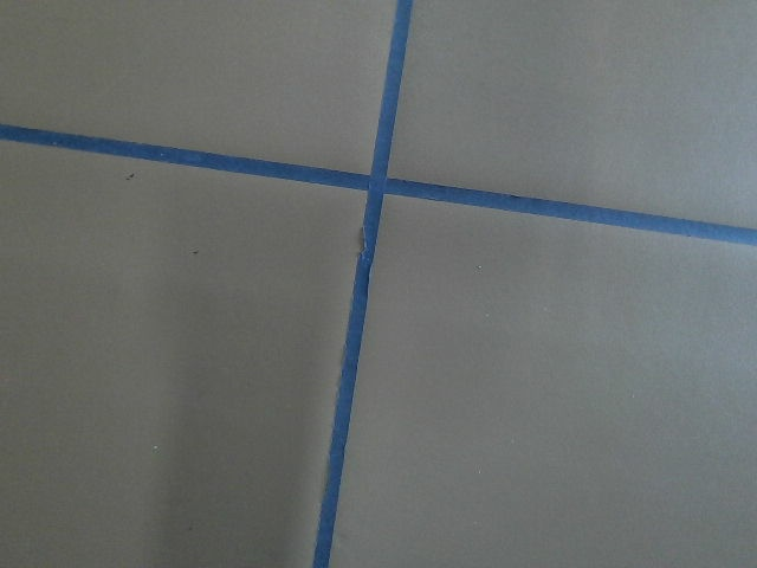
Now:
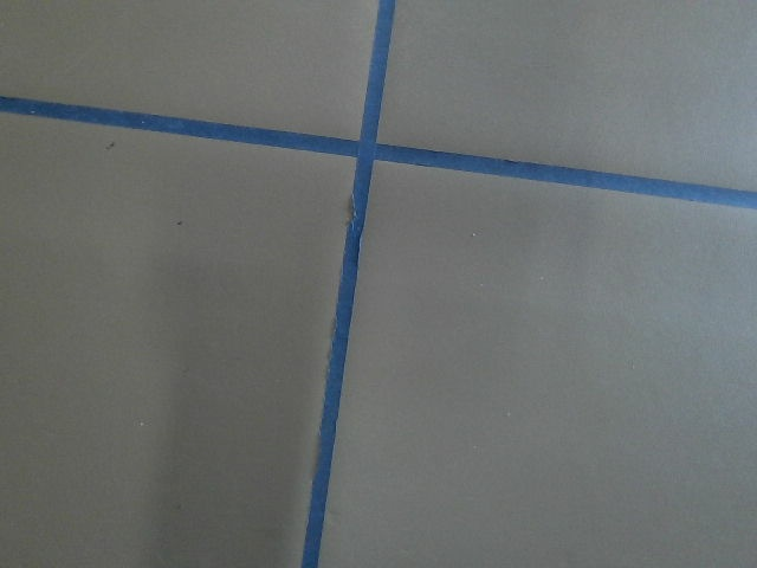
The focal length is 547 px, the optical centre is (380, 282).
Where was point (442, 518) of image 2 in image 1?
[447, 542]
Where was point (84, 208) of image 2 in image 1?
[103, 237]
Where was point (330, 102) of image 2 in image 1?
[343, 138]
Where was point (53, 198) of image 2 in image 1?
[74, 226]
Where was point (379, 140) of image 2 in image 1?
[389, 175]
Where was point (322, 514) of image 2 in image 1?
[330, 537]
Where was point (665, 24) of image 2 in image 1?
[664, 67]
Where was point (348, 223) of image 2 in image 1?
[358, 254]
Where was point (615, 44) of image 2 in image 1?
[617, 85]
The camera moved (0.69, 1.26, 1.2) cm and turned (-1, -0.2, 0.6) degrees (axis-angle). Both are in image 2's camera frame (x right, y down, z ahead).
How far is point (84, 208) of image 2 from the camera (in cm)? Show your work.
Same point in image 1: (103, 237)
Lens distortion: small
Corrected for the turn = (103, 237) rotated by (1, 0.2, -0.6) degrees = (104, 230)
Disparity in y = 230 - 208 = 22 px
Pixels from centre = 230 - 282 = -52 px
Depth = (focal length * move down - pixels from centre * move ahead) / disparity = (547 * 1.26 - (-52) * 1.2) / 22 = (689.22 - (-62.4)) / 22 = 751.62 / 22 = 34.2 cm
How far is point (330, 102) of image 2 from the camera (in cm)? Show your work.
Same point in image 1: (343, 138)
Lens distortion: small
Corrected for the turn = (343, 138) rotated by (1, 0.2, -0.6) degrees = (343, 128)
Disparity in y = 128 - 102 = 26 px
Pixels from centre = 128 - 282 = -154 px
Depth = (focal length * move down - pixels from centre * move ahead) / disparity = (547 * 1.26 - (-154) * 1.2) / 26 = (689.22 - (-184.8)) / 26 = 874.02 / 26 = 33.6 cm
